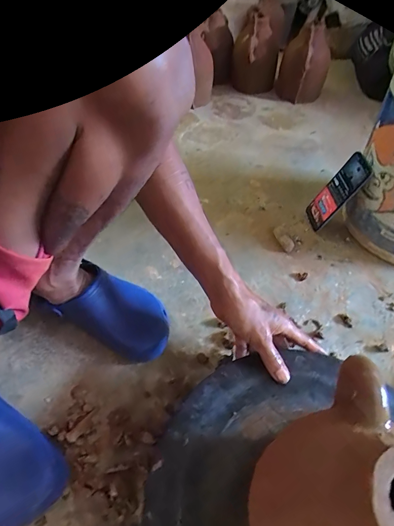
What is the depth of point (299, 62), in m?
0.954
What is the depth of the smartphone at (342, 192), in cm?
67.7
